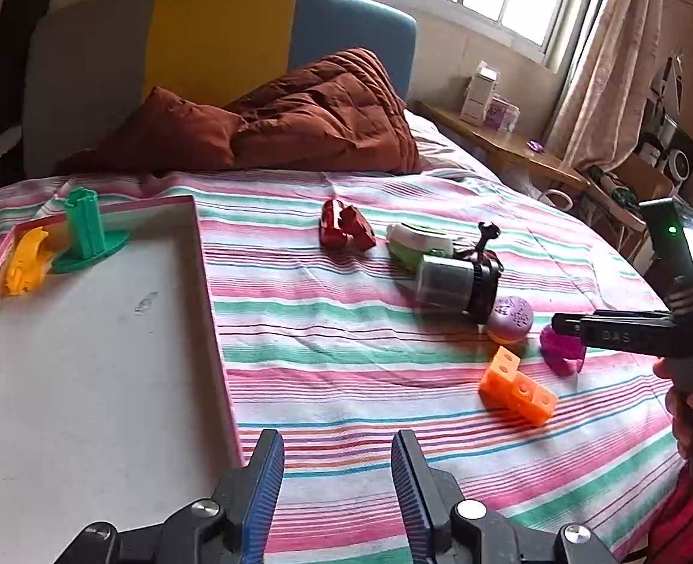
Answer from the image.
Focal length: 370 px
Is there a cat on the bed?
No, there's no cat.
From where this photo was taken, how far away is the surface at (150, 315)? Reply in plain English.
225 millimeters or so.
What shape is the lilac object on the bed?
It is rounded, like a ball or an egg.
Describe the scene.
A bed with a striped sheet has a shallow white tray with pink edges and several small colorful objects on it. A rust-brown puffy item lies against the headboard, and a wooden table stands beside the bed near a window. A black gripper is at the bottom of the view, and a hand holds another black device at the right.
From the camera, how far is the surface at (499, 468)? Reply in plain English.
Roughly 195 millimeters.
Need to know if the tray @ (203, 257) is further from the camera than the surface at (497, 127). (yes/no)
no
